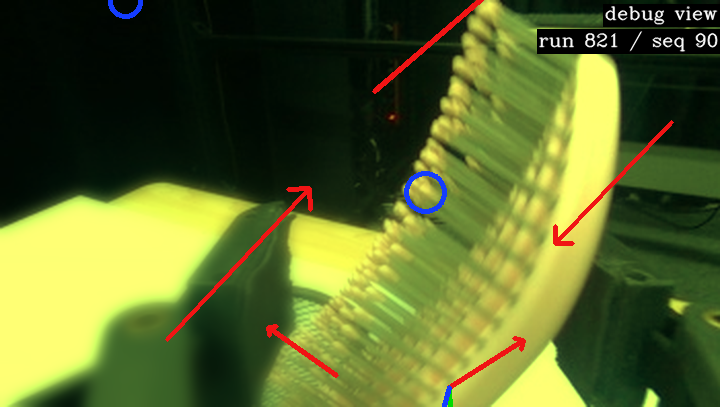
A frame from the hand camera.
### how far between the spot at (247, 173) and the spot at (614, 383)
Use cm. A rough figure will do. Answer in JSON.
{"estimate_cm": 147}

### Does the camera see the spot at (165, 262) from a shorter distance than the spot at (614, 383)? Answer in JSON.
{"estimate": false}

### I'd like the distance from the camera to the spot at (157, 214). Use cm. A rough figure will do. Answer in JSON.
{"estimate_cm": 52}

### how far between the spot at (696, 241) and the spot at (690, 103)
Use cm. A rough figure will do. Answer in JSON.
{"estimate_cm": 55}

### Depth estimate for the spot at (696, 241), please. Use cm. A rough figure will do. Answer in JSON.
{"estimate_cm": 161}

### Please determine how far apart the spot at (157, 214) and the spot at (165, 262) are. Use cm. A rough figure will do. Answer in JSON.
{"estimate_cm": 14}

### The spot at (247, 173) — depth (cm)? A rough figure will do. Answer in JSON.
{"estimate_cm": 148}

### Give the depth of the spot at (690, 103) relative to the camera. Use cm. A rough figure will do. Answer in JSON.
{"estimate_cm": 137}

